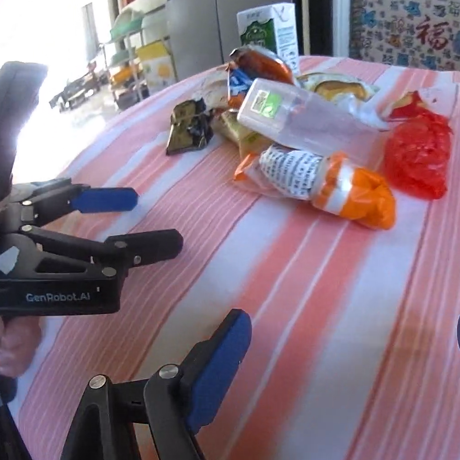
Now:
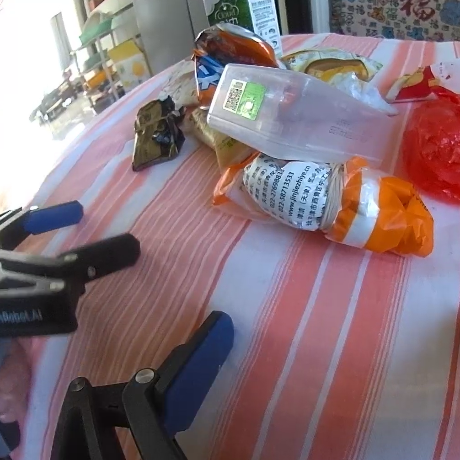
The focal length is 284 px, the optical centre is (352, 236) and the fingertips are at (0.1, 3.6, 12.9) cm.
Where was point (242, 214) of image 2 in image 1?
[254, 189]
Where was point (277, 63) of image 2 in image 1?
[293, 81]
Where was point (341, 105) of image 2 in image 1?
[339, 117]
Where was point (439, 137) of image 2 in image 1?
[409, 143]
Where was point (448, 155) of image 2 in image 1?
[413, 156]
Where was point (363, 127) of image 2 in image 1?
[356, 136]
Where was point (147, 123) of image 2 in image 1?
[182, 118]
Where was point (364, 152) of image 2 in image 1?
[353, 153]
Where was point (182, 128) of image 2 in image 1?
[211, 125]
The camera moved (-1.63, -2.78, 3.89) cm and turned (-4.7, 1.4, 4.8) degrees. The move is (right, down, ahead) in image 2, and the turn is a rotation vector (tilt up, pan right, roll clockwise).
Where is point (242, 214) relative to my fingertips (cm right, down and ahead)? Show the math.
Match in image 1: (254, 189)
Lens distortion: small
With the camera's turn undone = (254, 189) rotated by (4.7, -1.4, -4.8) degrees = (240, 173)
Parallax in y = 173 - 214 = -41 px
Pixels from centre = 173 - 236 = -63 px
Depth = (focal length * move down - pixels from centre * move ahead) / parallax = (284 * (-2.78) - (-63) * 3.89) / (-41) = (-789.52 - (-245.07)) / (-41) = -544.45 / (-41) = 13.3 cm
Right of the camera ≈ -5.5 cm
Down from the camera ≈ -1.1 cm
Offset = (right, down, depth) - fingertips = (-5.5, -1.1, 13.3) - (0.1, 3.6, 12.9) = (-5.6, -4.7, 0.4) cm
Would closing now pinch that exact spot? no
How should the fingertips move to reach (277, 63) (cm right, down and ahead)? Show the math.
Match in image 1: (293, 81)
Lens distortion: too large to triangulate
Estimated depth ≈ 15.8 cm
Right of the camera ≈ -5.0 cm
Down from the camera ≈ -11.5 cm
Offset = (right, down, depth) - fingertips = (-5.0, -11.5, 15.8) - (0.1, 3.6, 12.9) = (-5.1, -15.1, 2.9) cm
Would closing now pinch that exact spot? no
